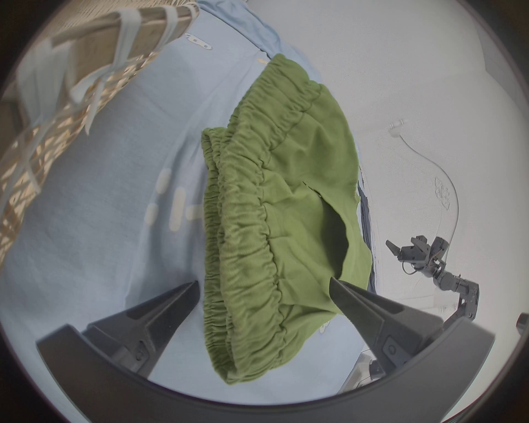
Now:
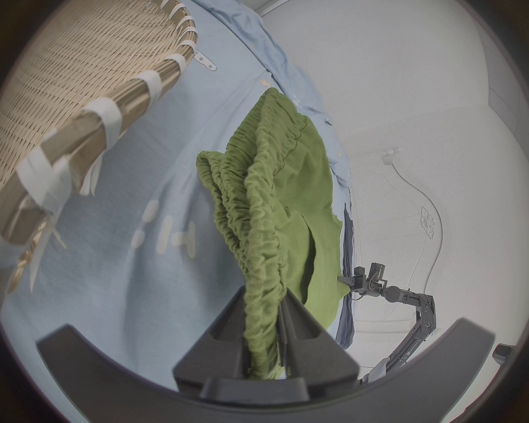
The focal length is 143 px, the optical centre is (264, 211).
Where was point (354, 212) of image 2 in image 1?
[366, 187]
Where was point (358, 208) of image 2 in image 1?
[371, 183]
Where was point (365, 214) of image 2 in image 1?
[378, 189]
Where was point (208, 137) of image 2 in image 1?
[216, 105]
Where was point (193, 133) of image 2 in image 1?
[200, 102]
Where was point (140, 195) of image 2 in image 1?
[147, 164]
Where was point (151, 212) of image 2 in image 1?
[162, 182]
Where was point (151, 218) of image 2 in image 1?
[164, 189]
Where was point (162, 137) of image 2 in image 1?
[167, 106]
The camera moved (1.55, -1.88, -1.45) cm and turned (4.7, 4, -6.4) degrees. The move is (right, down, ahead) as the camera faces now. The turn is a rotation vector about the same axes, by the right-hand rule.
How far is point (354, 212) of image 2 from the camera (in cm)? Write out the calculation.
Same point in image 1: (366, 187)
Lens distortion: too large to triangulate
Depth ≈ 102.3 cm
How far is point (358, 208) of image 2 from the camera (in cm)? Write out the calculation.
Same point in image 1: (371, 183)
Lens distortion: too large to triangulate
Depth ≈ 101.0 cm
